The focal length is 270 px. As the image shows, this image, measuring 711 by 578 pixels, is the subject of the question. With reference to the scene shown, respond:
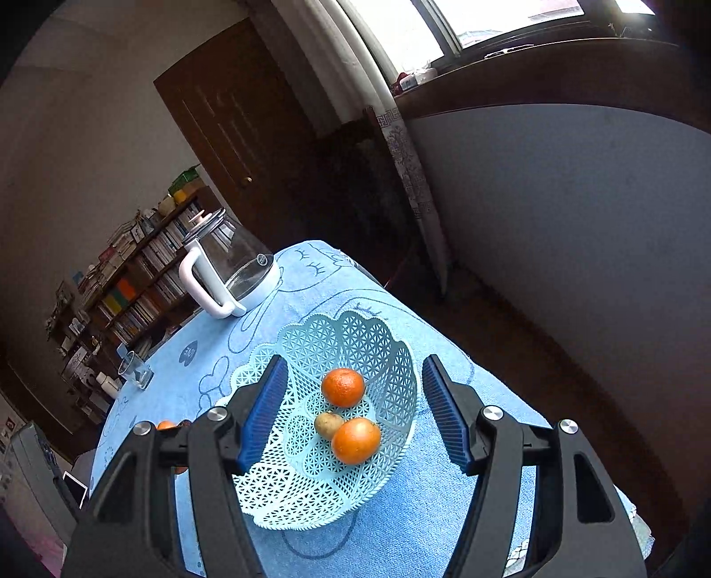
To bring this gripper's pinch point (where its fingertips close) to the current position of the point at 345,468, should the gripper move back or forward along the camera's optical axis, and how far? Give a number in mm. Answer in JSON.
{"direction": "forward", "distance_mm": 66}

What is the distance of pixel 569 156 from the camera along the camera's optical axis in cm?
34.7

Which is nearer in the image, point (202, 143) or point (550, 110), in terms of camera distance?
point (550, 110)

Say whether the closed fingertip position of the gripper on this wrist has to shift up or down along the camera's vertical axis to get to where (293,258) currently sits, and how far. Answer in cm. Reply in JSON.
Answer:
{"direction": "up", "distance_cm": 10.5}

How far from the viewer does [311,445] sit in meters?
0.23

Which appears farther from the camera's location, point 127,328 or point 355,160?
point 127,328

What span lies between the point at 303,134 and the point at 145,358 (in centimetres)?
221.9

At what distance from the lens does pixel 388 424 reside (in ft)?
0.67

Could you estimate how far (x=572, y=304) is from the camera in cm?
56.4

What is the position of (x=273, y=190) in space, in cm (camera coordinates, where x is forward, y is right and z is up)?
(174.2, -54.9, 69.3)

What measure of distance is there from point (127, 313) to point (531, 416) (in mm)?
2546

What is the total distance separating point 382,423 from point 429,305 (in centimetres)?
107.4

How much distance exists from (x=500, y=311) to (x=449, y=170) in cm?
59.0

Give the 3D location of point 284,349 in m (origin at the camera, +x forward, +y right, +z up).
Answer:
(0.295, -0.076, -0.065)

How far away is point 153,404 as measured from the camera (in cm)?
40.3

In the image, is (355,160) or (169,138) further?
(169,138)

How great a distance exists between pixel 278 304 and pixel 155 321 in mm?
1980

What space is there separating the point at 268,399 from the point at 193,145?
200.6 cm

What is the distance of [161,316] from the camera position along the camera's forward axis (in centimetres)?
175.1

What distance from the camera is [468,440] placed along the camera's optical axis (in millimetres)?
67

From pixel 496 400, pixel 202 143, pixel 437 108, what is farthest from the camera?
pixel 202 143

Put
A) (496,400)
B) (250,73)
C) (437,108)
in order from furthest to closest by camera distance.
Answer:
1. (250,73)
2. (437,108)
3. (496,400)

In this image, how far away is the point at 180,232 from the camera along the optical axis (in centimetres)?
156.2

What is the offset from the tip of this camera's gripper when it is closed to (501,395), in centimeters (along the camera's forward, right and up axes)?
(5.7, 12.0, -4.8)

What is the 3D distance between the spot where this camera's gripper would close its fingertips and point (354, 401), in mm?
114

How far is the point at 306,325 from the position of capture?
29.1 centimetres

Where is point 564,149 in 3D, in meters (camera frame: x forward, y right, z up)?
(0.350, 0.405, 0.270)
